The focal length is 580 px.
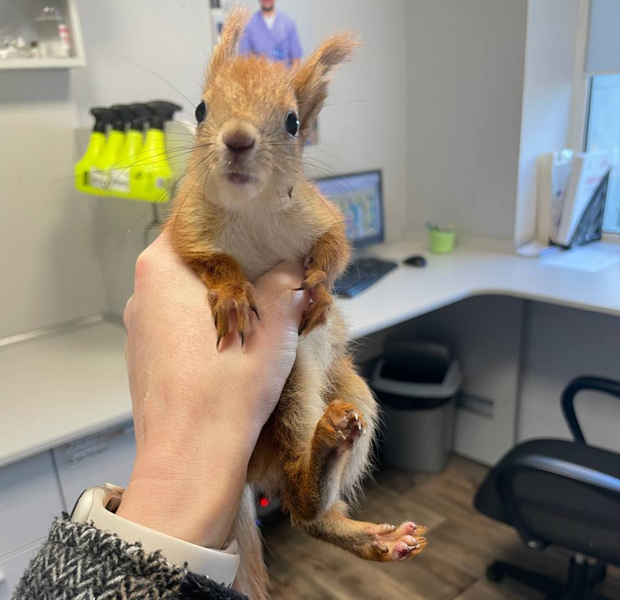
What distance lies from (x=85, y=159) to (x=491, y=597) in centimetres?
196

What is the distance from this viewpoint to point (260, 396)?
775mm

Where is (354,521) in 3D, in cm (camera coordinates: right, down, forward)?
(7, 36, 94)

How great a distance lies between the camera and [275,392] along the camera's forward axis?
31.7 inches

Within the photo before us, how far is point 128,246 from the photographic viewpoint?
186cm

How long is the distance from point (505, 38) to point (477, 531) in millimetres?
2044

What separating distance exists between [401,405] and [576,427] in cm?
85

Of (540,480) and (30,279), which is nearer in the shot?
(540,480)

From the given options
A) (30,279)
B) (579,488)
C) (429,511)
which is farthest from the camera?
(429,511)

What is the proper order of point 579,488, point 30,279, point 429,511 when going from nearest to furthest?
1. point 579,488
2. point 30,279
3. point 429,511

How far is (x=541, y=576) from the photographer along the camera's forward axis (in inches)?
79.7

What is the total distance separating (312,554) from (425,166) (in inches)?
74.0

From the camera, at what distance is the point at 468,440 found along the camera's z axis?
9.39 ft

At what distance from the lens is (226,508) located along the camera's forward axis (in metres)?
0.69

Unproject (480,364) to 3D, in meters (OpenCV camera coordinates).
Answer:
(0.81, 0.30, 2.75)

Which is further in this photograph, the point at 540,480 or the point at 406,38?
the point at 406,38

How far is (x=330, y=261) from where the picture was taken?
94cm

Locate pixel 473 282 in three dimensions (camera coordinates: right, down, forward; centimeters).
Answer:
(63, -7, 222)

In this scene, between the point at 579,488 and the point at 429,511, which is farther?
the point at 429,511

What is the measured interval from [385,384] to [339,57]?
6.21ft

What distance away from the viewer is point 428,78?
2775 mm

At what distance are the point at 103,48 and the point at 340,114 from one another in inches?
43.6

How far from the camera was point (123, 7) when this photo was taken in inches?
74.8
